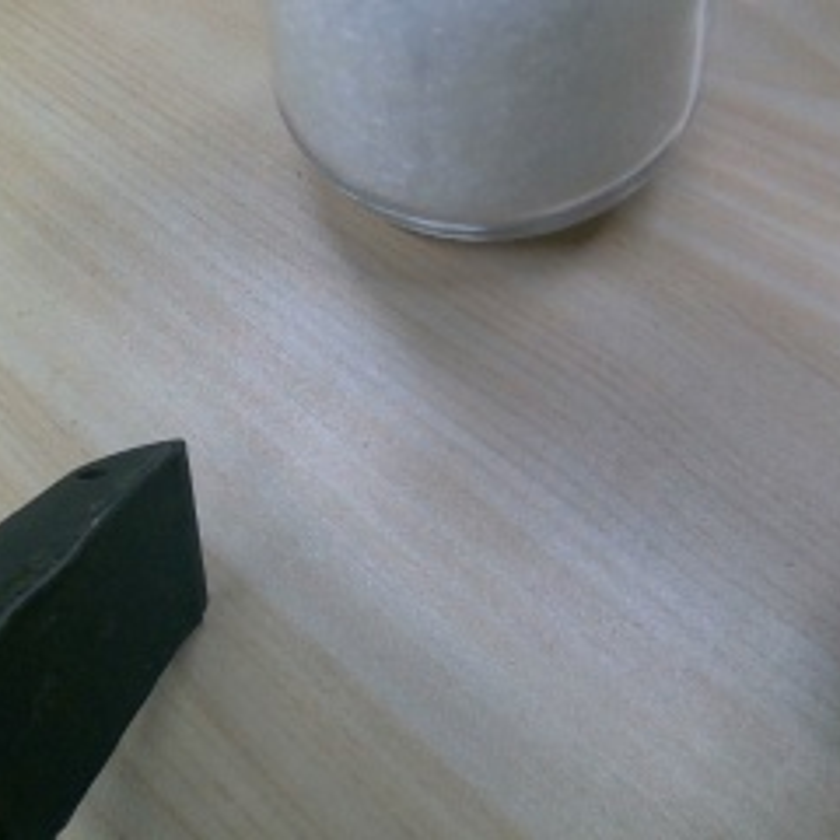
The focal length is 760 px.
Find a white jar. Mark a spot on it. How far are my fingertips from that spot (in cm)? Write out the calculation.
Where the fingertips would meet: pixel (559, 464), depth ≈ 11.2 cm
White jar: pixel (488, 113), depth ≈ 12.6 cm
Forward = object depth - fingertip depth = 12.6 - 11.2 = 1.4 cm
Right of the fingertips ≈ -1.1 cm
Down from the fingertips ≈ -5.7 cm
Straight-line distance = √(forward² + right² + down²) = √(1.4² + (-1.1)² + (-5.7)²) = 6.0 cm
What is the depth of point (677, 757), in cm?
11.5
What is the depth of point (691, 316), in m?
0.15
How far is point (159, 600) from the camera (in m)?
0.08
